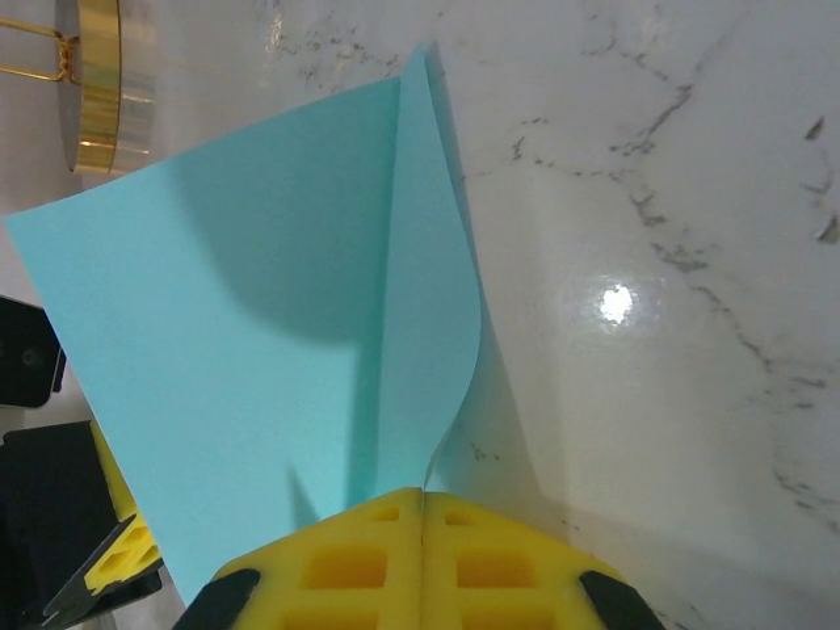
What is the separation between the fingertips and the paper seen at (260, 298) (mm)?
53 mm
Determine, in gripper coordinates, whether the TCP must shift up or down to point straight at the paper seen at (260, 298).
up
